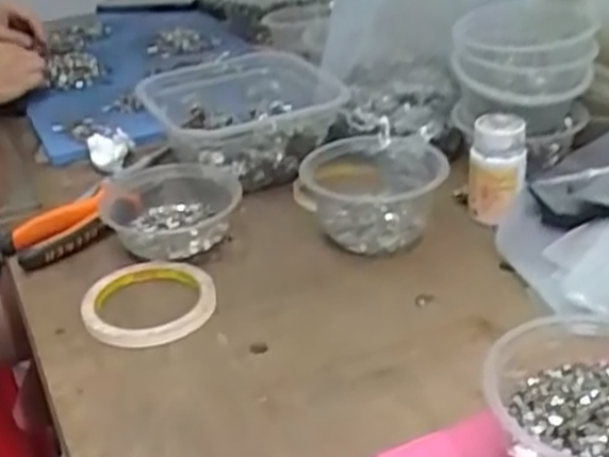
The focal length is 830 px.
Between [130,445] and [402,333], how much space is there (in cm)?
19.4

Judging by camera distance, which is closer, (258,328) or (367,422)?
(367,422)

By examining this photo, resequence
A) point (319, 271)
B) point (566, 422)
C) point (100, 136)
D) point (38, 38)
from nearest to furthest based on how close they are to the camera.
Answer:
point (566, 422)
point (319, 271)
point (100, 136)
point (38, 38)

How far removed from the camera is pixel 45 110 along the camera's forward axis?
994 mm

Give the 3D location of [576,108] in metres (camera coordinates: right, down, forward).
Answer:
(0.226, -0.100, 0.693)

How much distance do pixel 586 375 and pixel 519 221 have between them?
23.9cm

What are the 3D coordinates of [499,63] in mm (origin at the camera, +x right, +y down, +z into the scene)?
(160, -135, 681)

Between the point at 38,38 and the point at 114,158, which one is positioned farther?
the point at 38,38

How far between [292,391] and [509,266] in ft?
0.695

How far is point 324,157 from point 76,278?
0.756 ft

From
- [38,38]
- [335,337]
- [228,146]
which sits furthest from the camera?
[38,38]

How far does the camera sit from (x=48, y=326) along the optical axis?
1.946 feet

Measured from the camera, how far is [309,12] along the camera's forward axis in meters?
1.122

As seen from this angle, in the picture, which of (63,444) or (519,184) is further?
(519,184)

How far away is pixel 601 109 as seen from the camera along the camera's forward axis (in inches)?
28.92

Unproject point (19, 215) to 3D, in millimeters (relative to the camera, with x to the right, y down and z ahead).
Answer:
(-259, -12, 745)

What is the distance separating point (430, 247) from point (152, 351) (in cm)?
23.2

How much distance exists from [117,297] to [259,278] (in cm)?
11.0

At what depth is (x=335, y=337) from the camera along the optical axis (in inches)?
22.18

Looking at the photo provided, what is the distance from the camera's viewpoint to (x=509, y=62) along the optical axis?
2.251 ft

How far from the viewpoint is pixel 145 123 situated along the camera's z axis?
0.865 meters

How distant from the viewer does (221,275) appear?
0.650m

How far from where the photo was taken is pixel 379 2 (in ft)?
2.544
